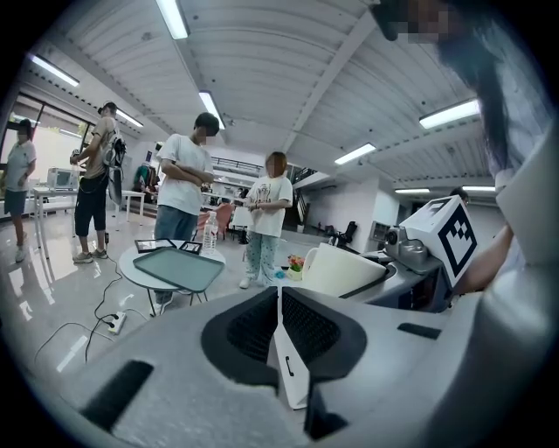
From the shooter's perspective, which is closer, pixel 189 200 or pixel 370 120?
pixel 189 200

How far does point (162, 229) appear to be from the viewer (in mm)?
724

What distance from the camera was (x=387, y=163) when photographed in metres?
2.876

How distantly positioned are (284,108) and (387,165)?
3186mm

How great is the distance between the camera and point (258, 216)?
1372mm

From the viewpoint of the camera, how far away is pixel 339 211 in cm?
546.2

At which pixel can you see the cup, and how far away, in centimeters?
[341,269], 11.5 centimeters

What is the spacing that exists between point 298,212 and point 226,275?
4727 millimetres

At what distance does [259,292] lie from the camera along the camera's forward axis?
0.310ft

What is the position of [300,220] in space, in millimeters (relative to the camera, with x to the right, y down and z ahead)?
(892, -118, 6035)

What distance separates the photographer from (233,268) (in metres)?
1.909

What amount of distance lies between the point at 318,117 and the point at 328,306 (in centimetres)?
306.3

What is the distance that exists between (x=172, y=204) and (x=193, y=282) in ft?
2.209

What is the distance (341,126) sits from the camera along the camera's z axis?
220.0 centimetres

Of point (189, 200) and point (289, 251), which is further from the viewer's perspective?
point (289, 251)

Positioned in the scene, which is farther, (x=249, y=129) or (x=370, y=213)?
(x=370, y=213)

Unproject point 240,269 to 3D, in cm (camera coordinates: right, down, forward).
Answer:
(-62.2, 70.9, 194.2)

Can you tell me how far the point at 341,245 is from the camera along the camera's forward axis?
15.834ft
